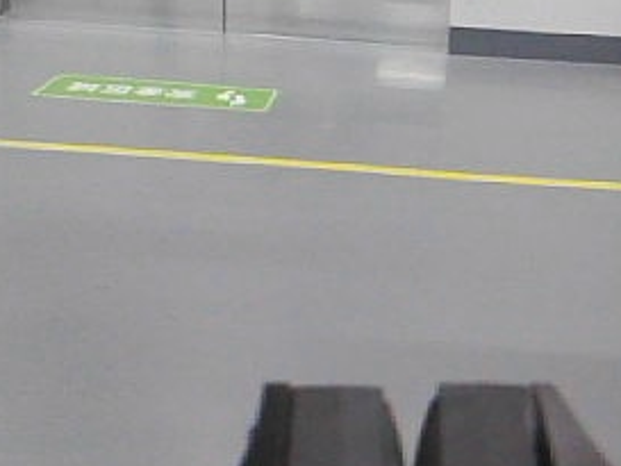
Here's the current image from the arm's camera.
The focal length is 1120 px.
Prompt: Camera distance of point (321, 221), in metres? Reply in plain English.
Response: The estimated depth of point (321, 221) from the camera is 2.664 m.

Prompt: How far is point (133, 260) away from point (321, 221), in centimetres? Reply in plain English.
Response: The 3D distance between point (133, 260) and point (321, 221) comes to 46.9 cm.

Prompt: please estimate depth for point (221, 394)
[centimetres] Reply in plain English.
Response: Seen from the camera, point (221, 394) lies at a depth of 193.2 cm.

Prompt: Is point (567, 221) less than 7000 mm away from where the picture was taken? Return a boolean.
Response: True

